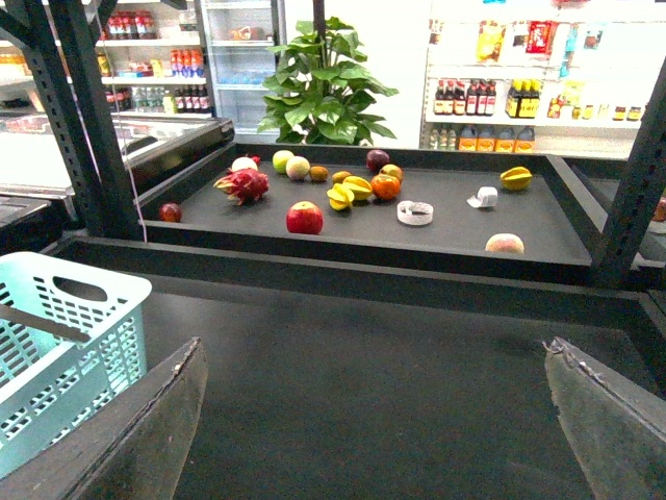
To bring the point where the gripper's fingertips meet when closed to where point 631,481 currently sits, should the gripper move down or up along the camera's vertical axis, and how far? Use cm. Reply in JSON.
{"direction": "down", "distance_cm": 1.8}

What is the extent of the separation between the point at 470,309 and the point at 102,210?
0.814m

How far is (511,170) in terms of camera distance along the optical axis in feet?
4.323

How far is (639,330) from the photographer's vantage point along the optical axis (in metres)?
0.686

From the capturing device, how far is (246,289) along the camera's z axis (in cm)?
85.7

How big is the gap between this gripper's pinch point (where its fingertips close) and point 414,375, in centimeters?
59.2

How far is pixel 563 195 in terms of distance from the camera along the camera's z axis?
118.5cm

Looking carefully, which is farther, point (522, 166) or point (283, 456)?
point (522, 166)

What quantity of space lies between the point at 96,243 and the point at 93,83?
1.081 ft

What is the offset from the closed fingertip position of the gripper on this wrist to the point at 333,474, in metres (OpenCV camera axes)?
(-0.008, 0.256, 0.424)

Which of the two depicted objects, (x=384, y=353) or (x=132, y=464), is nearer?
(x=132, y=464)

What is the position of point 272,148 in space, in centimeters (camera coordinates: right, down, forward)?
(-23.8, -41.1, 159.3)

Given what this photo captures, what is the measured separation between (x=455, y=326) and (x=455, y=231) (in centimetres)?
39.3

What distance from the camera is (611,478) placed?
0.257 feet

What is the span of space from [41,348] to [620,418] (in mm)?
785

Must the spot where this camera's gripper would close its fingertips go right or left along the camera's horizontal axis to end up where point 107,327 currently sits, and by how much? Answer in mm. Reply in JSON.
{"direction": "left", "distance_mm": 272}

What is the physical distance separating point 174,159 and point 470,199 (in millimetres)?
915

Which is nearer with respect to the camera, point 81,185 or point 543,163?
point 81,185

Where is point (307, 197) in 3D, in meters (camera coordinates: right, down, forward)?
(-0.082, -0.181, 1.295)

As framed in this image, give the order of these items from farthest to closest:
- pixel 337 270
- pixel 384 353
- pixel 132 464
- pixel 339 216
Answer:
1. pixel 339 216
2. pixel 337 270
3. pixel 384 353
4. pixel 132 464

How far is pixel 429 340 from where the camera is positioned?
28.38 inches

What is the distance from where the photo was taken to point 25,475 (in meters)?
0.060

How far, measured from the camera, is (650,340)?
65.4 cm

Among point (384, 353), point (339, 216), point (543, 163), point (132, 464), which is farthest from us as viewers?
point (543, 163)

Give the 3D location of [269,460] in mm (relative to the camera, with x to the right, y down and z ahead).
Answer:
(-85, 270, 541)

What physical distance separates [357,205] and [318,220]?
216mm

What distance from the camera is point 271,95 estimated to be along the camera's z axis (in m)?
2.331
